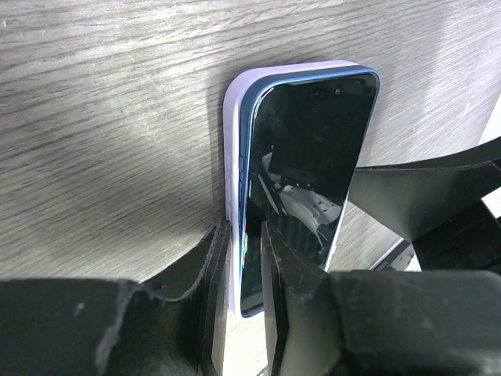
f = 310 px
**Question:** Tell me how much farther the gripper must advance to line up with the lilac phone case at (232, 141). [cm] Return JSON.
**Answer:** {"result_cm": 1}

